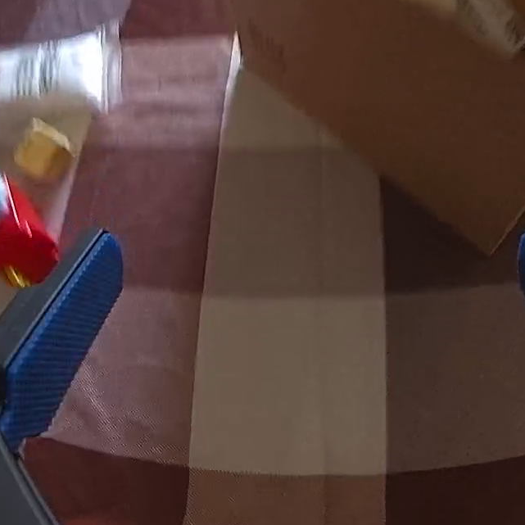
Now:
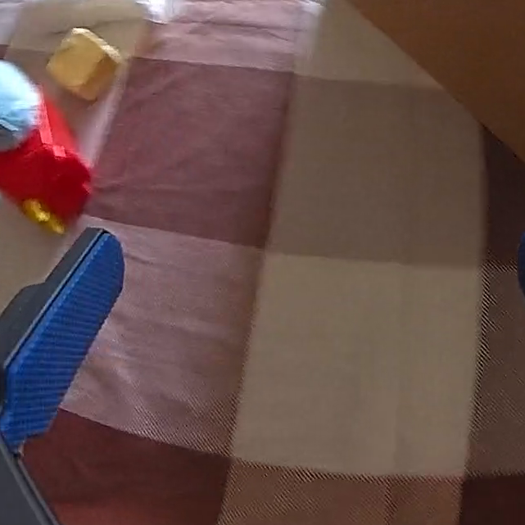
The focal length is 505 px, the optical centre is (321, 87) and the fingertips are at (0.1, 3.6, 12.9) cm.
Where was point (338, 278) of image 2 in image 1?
[262, 314]
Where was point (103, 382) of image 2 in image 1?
[81, 412]
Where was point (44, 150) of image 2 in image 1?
[17, 228]
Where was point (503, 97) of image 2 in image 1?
[391, 151]
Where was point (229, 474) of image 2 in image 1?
[189, 481]
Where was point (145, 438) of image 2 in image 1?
[117, 456]
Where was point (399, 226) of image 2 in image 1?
[311, 266]
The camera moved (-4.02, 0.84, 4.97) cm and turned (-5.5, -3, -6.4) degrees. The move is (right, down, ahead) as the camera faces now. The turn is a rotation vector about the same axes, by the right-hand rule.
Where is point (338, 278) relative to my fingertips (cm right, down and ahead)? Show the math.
Same point in image 1: (262, 314)
Lens distortion: too large to triangulate
Depth ≈ 22.4 cm
Right of the camera ≈ 0.8 cm
Down from the camera ≈ 9.0 cm
From the fingertips = (right, down, depth) - fingertips = (0.8, 9.0, 22.4) - (0.1, 3.6, 12.9) = (0.7, 5.4, 9.5) cm
Between the fingers? no
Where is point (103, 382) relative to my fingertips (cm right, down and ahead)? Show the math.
Same point in image 1: (81, 412)
Lens distortion: too large to triangulate
Depth ≈ 19.3 cm
Right of the camera ≈ -10.3 cm
Down from the camera ≈ 14.0 cm
From the fingertips = (right, down, depth) - fingertips = (-10.3, 14.0, 19.3) - (0.1, 3.6, 12.9) = (-10.4, 10.4, 6.4) cm
Between the fingers? no
